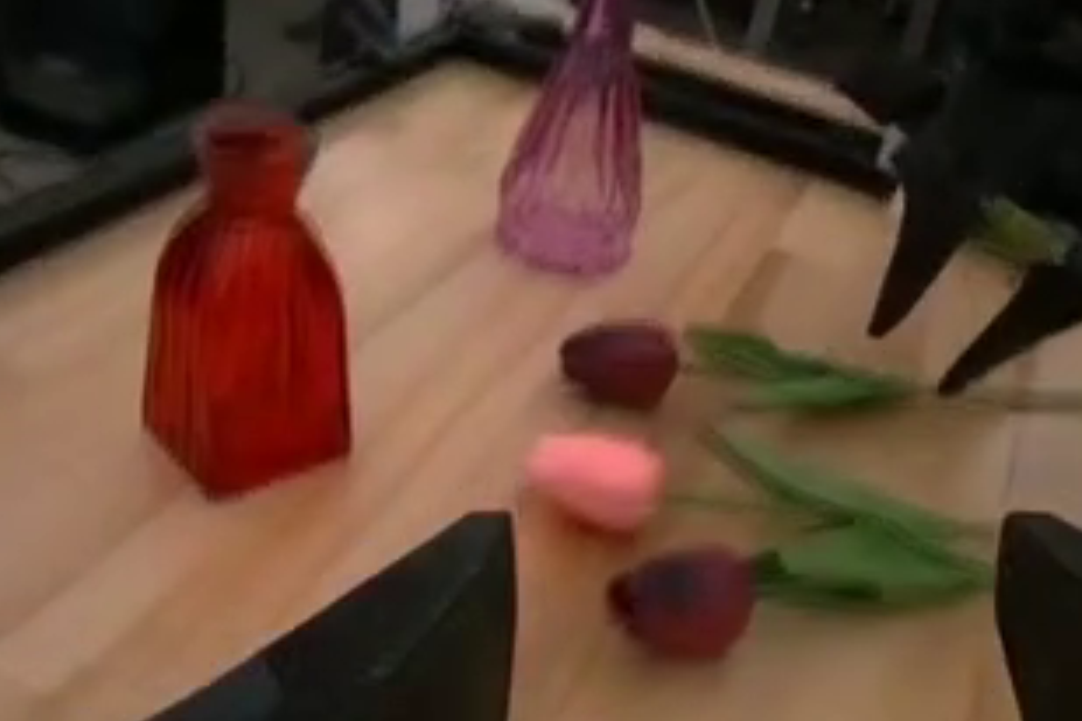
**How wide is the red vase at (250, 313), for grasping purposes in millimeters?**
54 millimeters

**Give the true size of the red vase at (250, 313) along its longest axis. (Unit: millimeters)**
119 millimeters

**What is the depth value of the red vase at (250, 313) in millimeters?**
332 millimeters

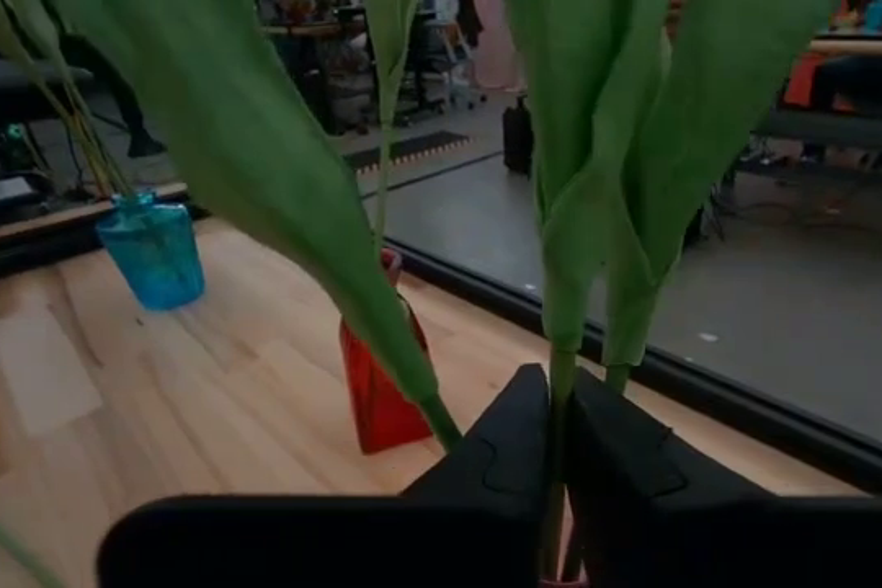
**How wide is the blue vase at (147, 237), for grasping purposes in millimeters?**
66 millimeters

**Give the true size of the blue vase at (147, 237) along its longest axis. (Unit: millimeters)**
96 millimeters

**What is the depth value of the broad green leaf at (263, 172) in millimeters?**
73 millimeters

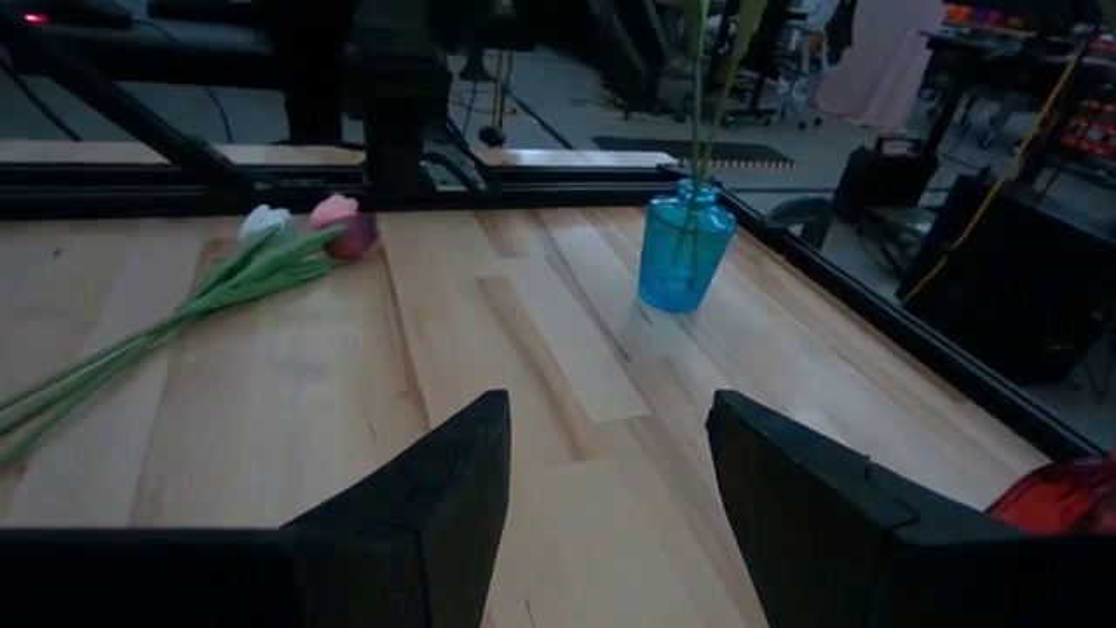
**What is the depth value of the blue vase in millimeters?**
423 millimeters

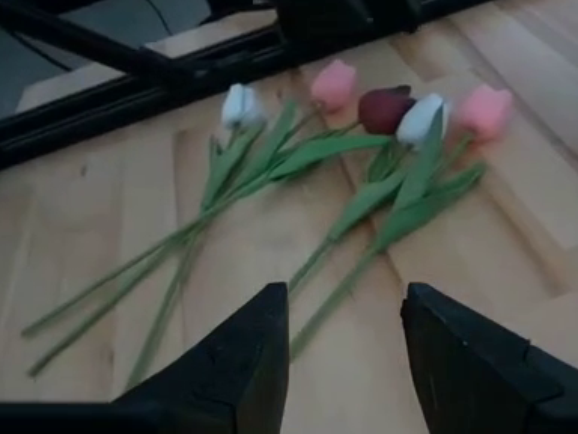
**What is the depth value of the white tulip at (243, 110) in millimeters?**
417 millimeters

